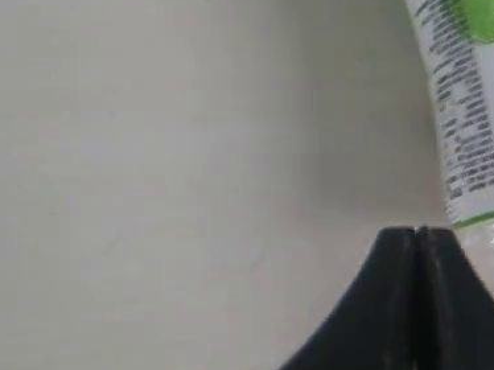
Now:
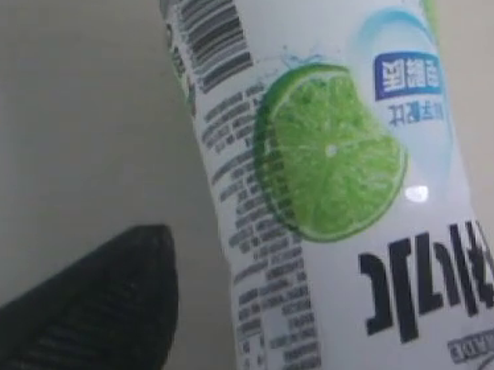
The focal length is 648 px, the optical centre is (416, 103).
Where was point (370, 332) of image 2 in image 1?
out of view
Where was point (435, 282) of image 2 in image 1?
out of view
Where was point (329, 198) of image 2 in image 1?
[488, 18]
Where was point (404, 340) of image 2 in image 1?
out of view
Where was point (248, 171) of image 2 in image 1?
[439, 5]
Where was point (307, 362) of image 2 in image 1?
[478, 109]
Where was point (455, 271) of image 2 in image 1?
out of view
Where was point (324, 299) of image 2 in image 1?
[487, 75]
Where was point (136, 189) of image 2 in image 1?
[363, 26]
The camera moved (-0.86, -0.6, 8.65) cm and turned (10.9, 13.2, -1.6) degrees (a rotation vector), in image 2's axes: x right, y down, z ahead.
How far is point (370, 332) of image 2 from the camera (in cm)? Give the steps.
Match in image 1: out of view, so can't triangulate
Estimated depth: about 12.1 cm
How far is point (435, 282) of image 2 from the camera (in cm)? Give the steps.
Match in image 1: out of view, so can't triangulate
Estimated depth: about 12.8 cm
